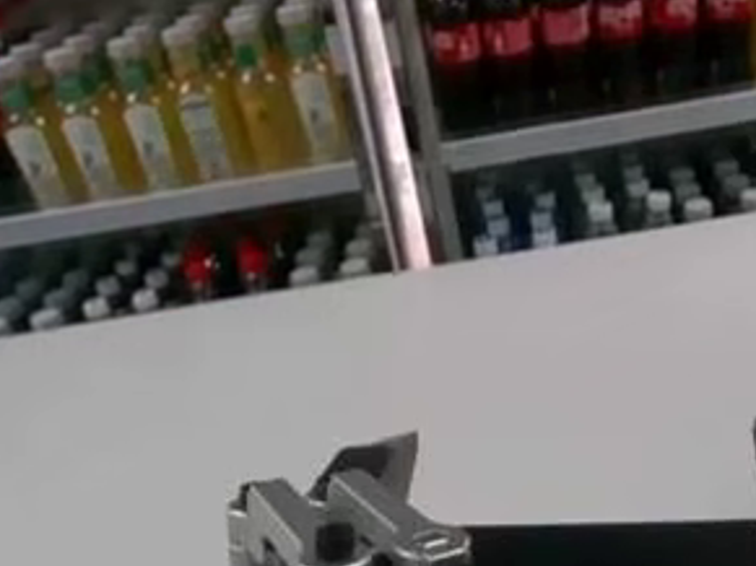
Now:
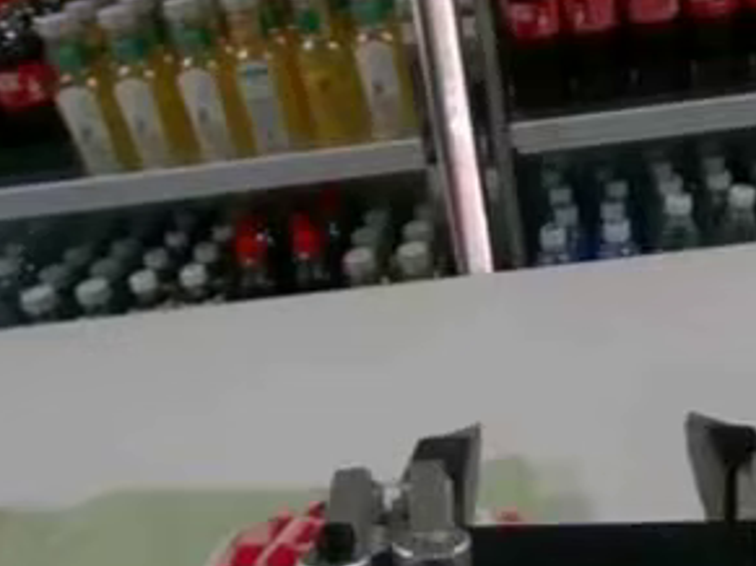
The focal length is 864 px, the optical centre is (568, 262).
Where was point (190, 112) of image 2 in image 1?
[136, 146]
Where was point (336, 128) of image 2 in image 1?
[276, 155]
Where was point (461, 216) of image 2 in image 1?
[399, 232]
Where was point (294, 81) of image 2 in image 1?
[235, 112]
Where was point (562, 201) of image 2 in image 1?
[494, 213]
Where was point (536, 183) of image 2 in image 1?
[470, 198]
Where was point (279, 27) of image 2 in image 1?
[218, 62]
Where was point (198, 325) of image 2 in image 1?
[154, 327]
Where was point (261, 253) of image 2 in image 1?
[209, 276]
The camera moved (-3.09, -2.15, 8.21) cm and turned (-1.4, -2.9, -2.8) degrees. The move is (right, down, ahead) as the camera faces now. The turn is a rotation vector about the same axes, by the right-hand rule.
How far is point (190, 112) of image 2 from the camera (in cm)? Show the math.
Same point in image 1: (136, 146)
Lens distortion: small
Without the rotation = (136, 146) rotated by (1.4, 2.9, 2.8) degrees = (194, 108)
Disparity in x = 194 - 190 = 4 px, too small to triangulate
Depth ≈ 102.5 cm
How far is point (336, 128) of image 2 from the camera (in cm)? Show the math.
Same point in image 1: (276, 155)
Lens distortion: small
Without the rotation = (276, 155) rotated by (1.4, 2.9, 2.8) degrees = (329, 122)
Disparity in x = 329 - 336 = -7 px, too small to triangulate
Depth ≈ 104.4 cm
